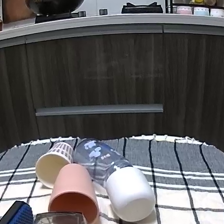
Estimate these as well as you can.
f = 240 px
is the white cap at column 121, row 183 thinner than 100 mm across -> Yes.
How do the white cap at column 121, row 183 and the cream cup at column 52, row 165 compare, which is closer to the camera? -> white cap
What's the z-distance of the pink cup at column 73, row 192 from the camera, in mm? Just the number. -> 310
